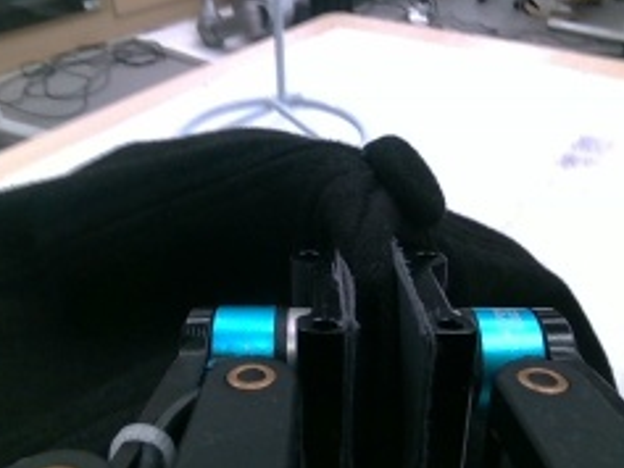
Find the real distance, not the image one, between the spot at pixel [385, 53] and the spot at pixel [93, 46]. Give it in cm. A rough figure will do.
251 cm

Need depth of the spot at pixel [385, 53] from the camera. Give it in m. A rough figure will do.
0.56 m

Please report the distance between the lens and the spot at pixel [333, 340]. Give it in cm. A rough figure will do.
8 cm

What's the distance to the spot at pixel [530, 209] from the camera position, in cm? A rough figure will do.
33 cm

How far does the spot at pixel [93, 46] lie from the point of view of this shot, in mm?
2699 mm

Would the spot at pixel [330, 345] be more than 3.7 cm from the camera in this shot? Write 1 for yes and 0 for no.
1

